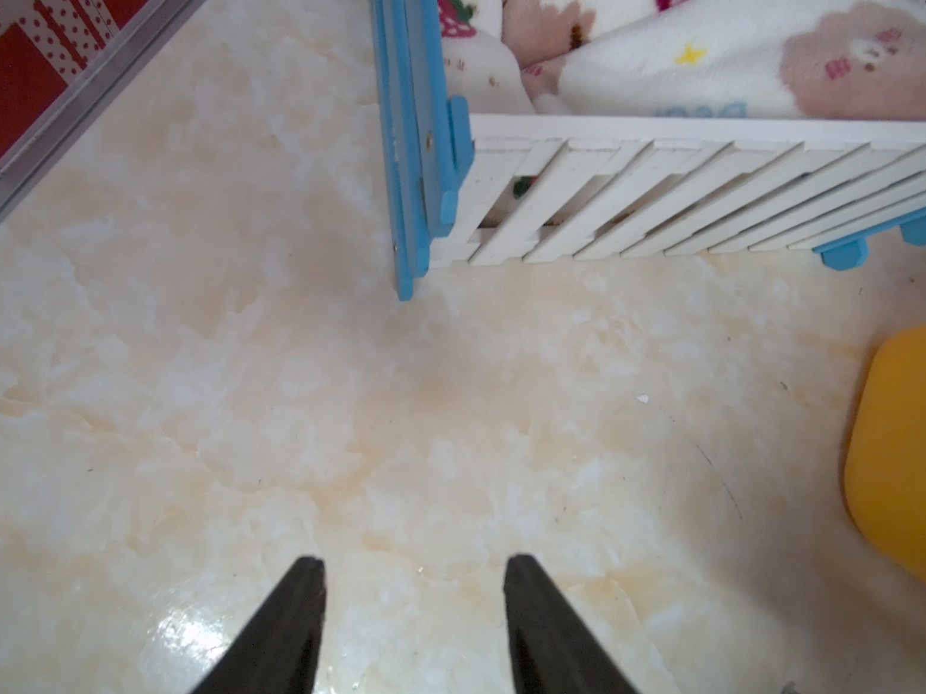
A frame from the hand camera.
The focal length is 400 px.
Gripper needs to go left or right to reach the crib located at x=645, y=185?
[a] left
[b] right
[b]

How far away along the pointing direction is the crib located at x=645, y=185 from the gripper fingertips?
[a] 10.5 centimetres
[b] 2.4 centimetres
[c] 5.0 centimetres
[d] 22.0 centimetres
[a]

